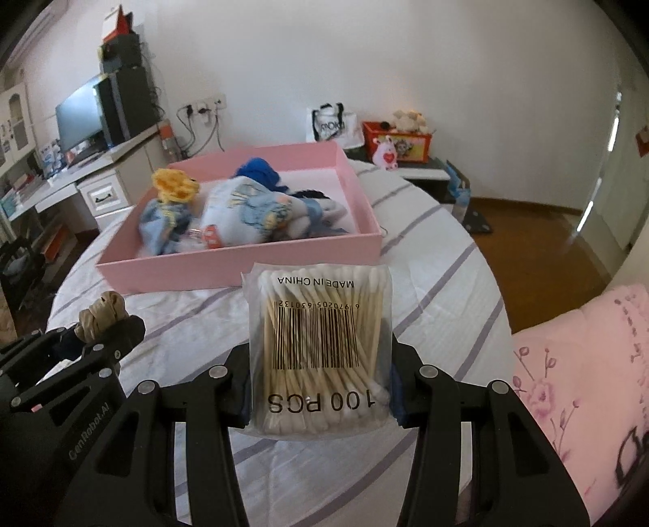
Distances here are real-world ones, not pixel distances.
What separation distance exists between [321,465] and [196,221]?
304 mm

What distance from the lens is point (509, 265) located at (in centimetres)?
126.9

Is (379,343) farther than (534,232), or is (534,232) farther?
(534,232)

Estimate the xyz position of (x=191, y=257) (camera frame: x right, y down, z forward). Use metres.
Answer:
(-0.115, -0.005, 0.200)

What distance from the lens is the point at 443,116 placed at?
4.106 feet

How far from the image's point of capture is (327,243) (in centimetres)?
20.7

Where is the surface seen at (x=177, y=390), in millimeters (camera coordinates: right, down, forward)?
(-51, 45, 69)

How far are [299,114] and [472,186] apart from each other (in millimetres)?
1361

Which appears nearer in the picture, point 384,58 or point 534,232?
point 384,58

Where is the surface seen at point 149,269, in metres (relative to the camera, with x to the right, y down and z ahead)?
(-0.169, 0.006, 0.203)

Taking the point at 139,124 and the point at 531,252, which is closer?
the point at 139,124

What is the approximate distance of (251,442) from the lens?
13.3 centimetres

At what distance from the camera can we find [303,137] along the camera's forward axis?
1362mm

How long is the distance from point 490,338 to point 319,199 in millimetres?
212

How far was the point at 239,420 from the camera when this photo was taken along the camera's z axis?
0.208ft

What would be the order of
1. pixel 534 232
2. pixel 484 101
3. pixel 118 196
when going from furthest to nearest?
pixel 534 232, pixel 484 101, pixel 118 196

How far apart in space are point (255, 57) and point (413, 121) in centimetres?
93.8

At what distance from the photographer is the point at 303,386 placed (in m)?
0.078

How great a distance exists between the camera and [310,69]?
1064 mm

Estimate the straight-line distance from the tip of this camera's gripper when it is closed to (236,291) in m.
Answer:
0.130

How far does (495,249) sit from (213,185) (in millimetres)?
1658

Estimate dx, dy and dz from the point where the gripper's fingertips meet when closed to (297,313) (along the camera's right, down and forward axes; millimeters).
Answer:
(-10, -18, -40)

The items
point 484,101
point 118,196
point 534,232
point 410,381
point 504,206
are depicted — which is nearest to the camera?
point 410,381

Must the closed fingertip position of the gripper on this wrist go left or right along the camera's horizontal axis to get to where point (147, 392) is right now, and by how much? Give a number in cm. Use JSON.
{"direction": "left", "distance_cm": 5.8}

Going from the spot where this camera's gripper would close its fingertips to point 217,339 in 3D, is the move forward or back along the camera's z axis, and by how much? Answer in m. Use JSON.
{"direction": "forward", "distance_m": 0.063}

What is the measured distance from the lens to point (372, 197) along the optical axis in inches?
13.29

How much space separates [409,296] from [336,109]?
1.235 m
